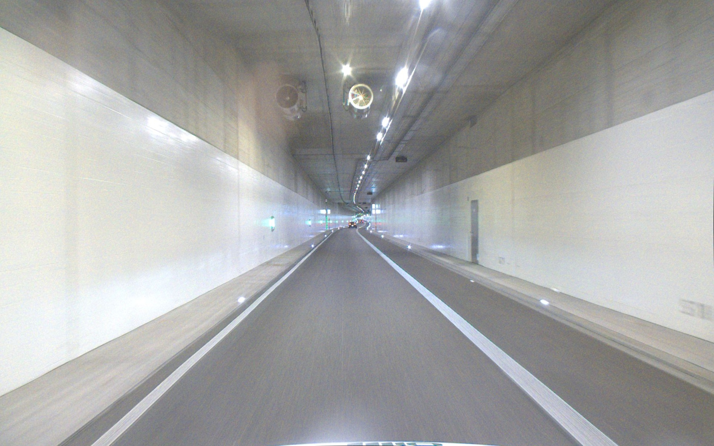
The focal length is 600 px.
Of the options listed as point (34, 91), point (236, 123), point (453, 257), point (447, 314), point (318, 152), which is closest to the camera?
point (34, 91)

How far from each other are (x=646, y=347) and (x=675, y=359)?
623 mm

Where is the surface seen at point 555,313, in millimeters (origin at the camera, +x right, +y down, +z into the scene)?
(3316, 1550, 10328)

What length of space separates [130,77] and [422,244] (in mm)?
29574

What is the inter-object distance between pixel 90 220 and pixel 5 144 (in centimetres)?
180

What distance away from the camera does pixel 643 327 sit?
28.3 feet

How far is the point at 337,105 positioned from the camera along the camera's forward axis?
960 inches

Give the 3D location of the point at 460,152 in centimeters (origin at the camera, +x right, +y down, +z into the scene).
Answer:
(392, -258, 2418)

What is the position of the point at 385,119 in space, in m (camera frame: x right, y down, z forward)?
(0.86, -3.59, 22.54)

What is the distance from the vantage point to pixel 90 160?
6.87 metres

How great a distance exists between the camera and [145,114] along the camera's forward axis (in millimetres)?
8726

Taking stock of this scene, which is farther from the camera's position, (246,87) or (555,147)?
(246,87)

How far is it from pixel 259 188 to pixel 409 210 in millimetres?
24329

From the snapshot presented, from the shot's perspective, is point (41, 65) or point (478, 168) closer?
point (41, 65)

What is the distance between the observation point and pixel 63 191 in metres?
6.15

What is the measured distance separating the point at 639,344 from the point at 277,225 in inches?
750

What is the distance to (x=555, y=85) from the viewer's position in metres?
13.2

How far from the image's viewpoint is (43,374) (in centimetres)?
569

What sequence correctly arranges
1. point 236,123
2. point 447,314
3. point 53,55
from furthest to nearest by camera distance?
point 236,123 > point 447,314 > point 53,55

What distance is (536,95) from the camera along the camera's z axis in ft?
47.5

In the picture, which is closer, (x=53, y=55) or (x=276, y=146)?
(x=53, y=55)

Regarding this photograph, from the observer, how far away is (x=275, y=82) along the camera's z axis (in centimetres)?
1997

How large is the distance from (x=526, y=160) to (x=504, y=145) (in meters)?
2.23
